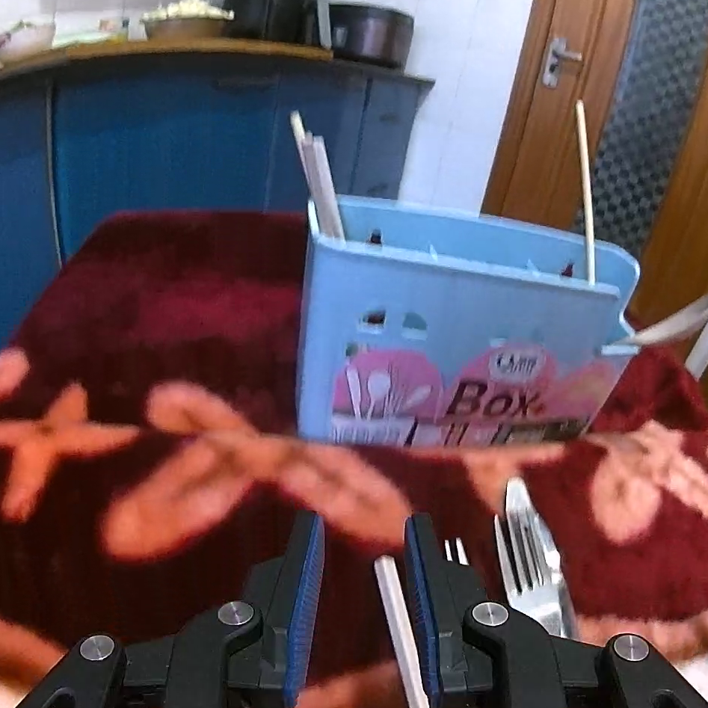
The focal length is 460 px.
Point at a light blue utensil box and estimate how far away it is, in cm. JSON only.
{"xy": [451, 334], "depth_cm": 19.8}
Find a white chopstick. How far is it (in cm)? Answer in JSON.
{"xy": [384, 570], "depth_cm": 17.7}
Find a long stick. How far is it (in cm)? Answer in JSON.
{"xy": [584, 141], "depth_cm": 23.3}
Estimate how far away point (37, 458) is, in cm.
18.5
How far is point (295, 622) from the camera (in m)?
0.079
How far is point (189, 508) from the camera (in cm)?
18.7
